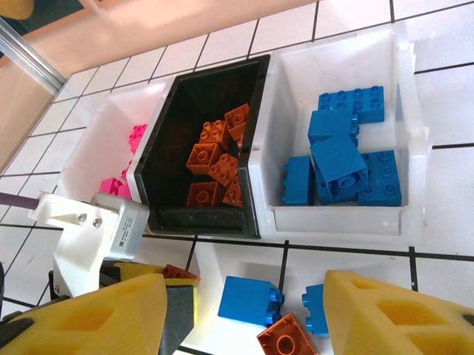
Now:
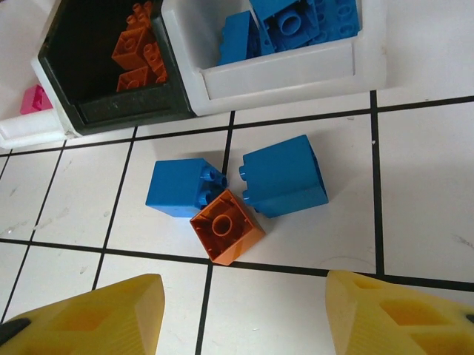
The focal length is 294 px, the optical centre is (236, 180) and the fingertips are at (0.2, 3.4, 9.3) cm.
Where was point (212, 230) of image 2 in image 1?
[276, 348]
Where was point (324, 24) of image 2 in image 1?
[371, 178]
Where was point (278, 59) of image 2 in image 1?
[339, 212]
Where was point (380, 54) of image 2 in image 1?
[421, 226]
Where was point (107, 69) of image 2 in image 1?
[179, 171]
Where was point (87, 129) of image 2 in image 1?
[161, 230]
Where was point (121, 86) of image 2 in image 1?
[192, 194]
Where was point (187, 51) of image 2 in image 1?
[263, 193]
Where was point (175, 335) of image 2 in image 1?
out of view
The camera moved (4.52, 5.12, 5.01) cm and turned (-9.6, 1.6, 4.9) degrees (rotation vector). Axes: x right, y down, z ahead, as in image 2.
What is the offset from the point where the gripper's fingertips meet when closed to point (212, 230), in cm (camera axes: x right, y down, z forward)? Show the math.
Same point in image 1: (276, 348)
Lens distortion: small
Without the rotation = (276, 348) rotated by (9.6, -1.6, -4.9) degrees = (276, 284)
Disparity in x = 276 - 212 = 64 px
Pixels from centre = 276 - 236 = 40 px
Depth = (focal length * move right - pixels from centre * move ahead) / disparity = (294 * 4.52 - 40 * 5.01) / 64 = (1328.88 - 200.4) / 64 = 1128.48 / 64 = 17.6 cm
Right of the camera = (x - centre x) * depth / focal length = (212 - 236) * 17.6 / 294 = -1.4 cm
Down from the camera = (y - centre y) * depth / focal length = (230 - 180) * 17.6 / 294 = 3.0 cm
From the fingertips = (right, down, depth) - fingertips = (-1.4, 3.0, 17.6) - (0.2, 3.4, 9.3) = (-1.6, -0.4, 8.3) cm
Would the fingertips close on that exact spot? no
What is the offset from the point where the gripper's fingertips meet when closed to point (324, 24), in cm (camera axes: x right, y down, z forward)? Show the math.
Same point in image 1: (371, 178)
Lens distortion: small
Without the rotation = (371, 178) rotated by (9.6, -1.6, -4.9) degrees = (361, 117)
Disparity in y = 117 - 24 = 93 px
Pixels from centre = 117 - 180 = -63 px
Depth = (focal length * move down - pixels from centre * move ahead) / disparity = (294 * 5.12 - (-63) * 5.01) / 93 = (1505.28 - (-315.63)) / 93 = 1820.91 / 93 = 19.6 cm
Right of the camera = (x - centre x) * depth / focal length = (324 - 236) * 19.6 / 294 = 5.9 cm
Down from the camera = (y - centre y) * depth / focal length = (24 - 180) * 19.6 / 294 = -10.4 cm
From the fingertips = (right, down, depth) - fingertips = (5.9, -10.4, 19.6) - (0.2, 3.4, 9.3) = (5.7, -13.8, 10.3) cm
Would the fingertips close on that exact spot? no
